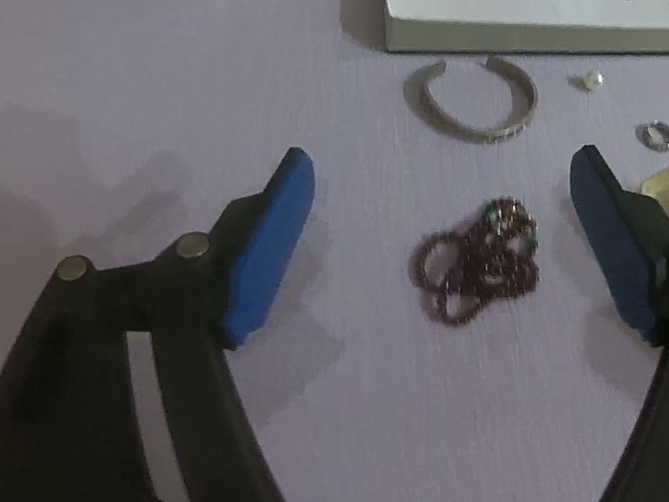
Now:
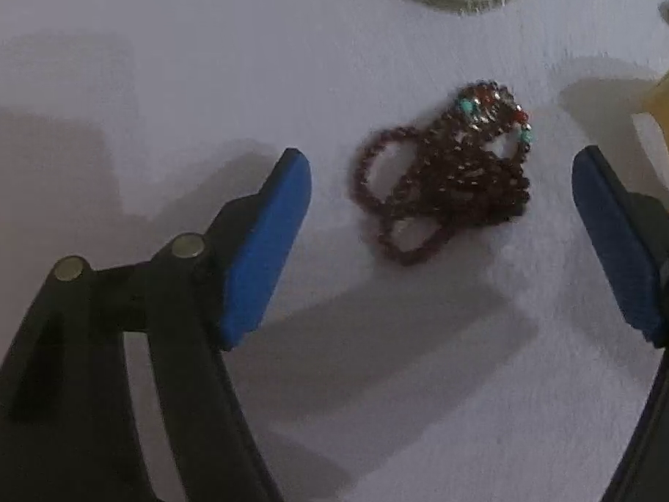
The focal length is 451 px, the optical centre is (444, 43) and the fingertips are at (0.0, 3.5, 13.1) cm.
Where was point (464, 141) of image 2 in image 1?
[491, 241]
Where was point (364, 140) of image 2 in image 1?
[420, 242]
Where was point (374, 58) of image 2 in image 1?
[421, 181]
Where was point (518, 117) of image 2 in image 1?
[529, 223]
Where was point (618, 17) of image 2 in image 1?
[604, 141]
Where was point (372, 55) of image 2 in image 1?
[419, 179]
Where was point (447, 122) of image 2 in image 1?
[479, 229]
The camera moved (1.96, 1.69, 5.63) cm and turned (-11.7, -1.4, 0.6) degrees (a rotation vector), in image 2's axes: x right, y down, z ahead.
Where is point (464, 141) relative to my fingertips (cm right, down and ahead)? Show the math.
In image 1: (491, 241)
Lens distortion: too large to triangulate
Depth by eye ≈ 13.6 cm
Right of the camera = (x - centre x) × depth / focal length = (464 - 444) × 13.6 / 451 = 0.6 cm
Down from the camera = (y - centre y) × depth / focal length = (141 - 43) × 13.6 / 451 = 3.0 cm
From the fingertips = (right, down, depth) - fingertips = (0.6, 3.0, 13.6) - (0.0, 3.5, 13.1) = (0.6, -0.5, 0.5) cm
Would closing now pinch that exact spot? maybe
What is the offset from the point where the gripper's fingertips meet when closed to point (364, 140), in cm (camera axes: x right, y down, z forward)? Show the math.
In image 1: (420, 242)
Lens distortion: large, but it mostly cancels out here
Without the rotation = (420, 242) rotated by (11.7, 1.4, -0.6) degrees = (434, 140)
Shift in x = 434 - 364 = 70 px
Pixels from centre = 434 - 444 = -10 px
Depth = (focal length × move right - pixels from centre × move ahead) / shift = (451 × 1.96 - (-10) × 5.63) / 70 = (883.96 - (-56.3)) / 70 = 940.26 / 70 = 13.4 cm
Right of the camera = (x - centre x) × depth / focal length = (364 - 444) × 13.4 / 451 = -2.4 cm
Down from the camera = (y - centre y) × depth / focal length = (140 - 43) × 13.4 / 451 = 2.9 cm
From the fingertips = (right, down, depth) - fingertips = (-2.4, 2.9, 13.4) - (0.0, 3.5, 13.1) = (-2.4, -0.6, 0.3) cm
Would closing now pinch that exact spot? maybe
